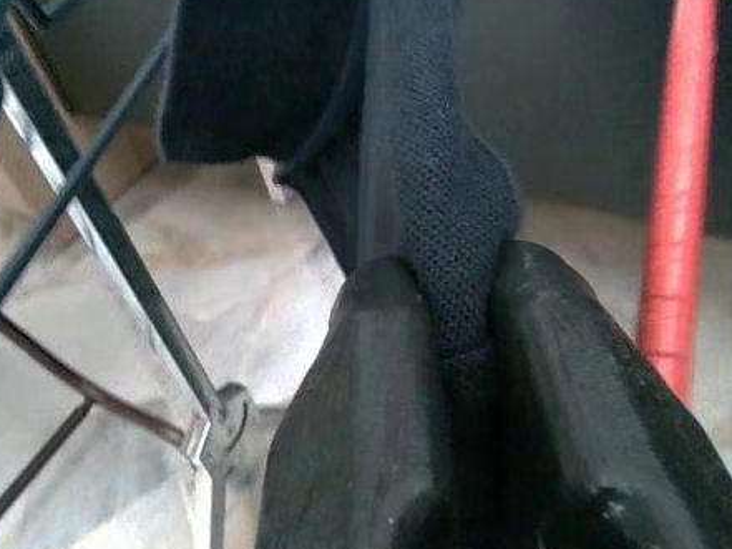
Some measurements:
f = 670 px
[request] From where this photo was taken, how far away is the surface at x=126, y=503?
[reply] 88.3 centimetres
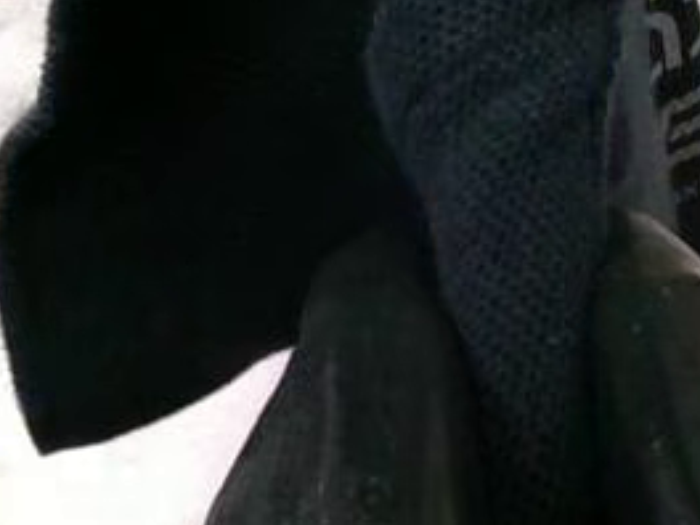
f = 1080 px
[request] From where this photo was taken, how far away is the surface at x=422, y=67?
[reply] 7.2 centimetres
